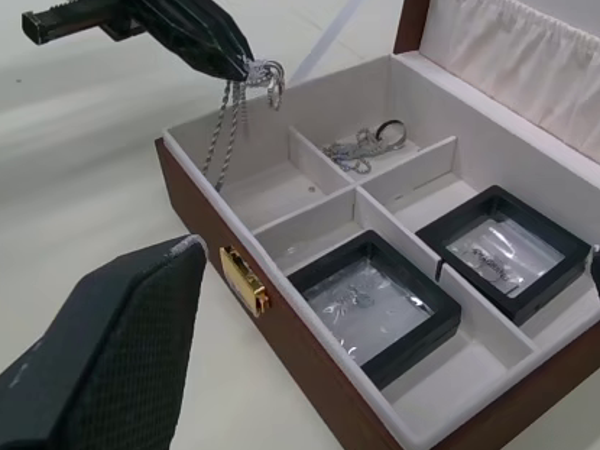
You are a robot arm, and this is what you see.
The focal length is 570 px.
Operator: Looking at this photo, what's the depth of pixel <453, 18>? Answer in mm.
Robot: Measured from the camera, pixel <453, 18> is 345 mm away.
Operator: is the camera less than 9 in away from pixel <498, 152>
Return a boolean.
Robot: False
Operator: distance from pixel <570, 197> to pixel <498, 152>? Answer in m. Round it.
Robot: A straight line from pixel <570, 197> to pixel <498, 152> would be 0.05 m long.
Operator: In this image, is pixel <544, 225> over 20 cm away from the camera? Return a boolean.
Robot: True
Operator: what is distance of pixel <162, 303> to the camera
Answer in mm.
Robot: Pixel <162, 303> has a depth from the camera of 84 mm.
